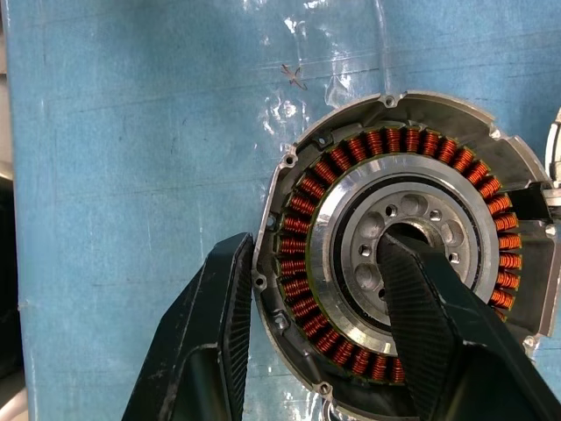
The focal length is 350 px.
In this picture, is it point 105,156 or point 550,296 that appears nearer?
point 550,296

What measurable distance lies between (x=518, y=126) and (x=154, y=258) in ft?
0.474

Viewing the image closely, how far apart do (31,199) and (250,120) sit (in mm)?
96

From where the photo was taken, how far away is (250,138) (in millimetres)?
134

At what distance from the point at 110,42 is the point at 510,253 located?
16.4 centimetres

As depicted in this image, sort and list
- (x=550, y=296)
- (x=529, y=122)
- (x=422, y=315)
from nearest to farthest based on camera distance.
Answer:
(x=422, y=315) < (x=550, y=296) < (x=529, y=122)

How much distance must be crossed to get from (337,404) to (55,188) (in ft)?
0.435

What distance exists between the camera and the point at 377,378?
3.95 inches

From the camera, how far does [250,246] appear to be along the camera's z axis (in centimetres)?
9.8

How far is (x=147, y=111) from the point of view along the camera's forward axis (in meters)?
0.138

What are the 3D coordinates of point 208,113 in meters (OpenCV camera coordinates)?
(-0.026, -0.038, 0.135)

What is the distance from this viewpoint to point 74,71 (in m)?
0.141

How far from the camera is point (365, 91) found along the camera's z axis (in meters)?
0.130

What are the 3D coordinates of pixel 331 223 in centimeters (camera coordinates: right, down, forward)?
(1.7, 0.3, 10.2)

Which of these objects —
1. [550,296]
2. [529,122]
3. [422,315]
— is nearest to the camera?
[422,315]

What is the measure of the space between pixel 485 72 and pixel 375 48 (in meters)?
0.041

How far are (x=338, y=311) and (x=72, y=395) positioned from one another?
11.9 cm

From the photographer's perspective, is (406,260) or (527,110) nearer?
(406,260)

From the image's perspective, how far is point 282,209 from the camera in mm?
107

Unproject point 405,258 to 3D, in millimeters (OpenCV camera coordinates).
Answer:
(32, 11, 84)

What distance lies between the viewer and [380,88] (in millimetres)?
130

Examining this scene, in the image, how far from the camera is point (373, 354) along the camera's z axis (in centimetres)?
10.1

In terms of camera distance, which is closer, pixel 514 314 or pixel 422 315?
pixel 422 315
